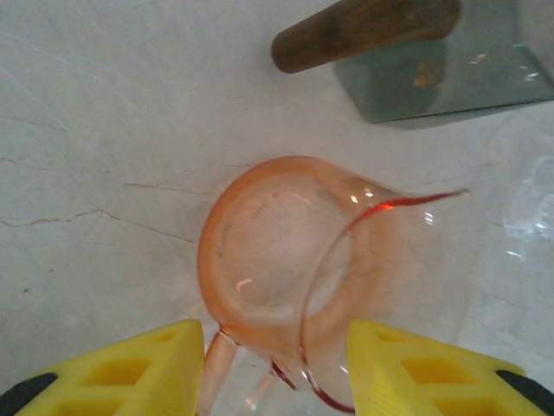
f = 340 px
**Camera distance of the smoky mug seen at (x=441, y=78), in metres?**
0.146 m.

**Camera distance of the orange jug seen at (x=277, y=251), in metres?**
0.190 m.

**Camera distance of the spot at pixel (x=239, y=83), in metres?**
0.171 m.

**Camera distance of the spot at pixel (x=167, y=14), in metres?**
0.154 m.

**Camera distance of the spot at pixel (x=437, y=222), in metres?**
0.237 m.

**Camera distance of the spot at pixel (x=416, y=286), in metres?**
0.236 m.

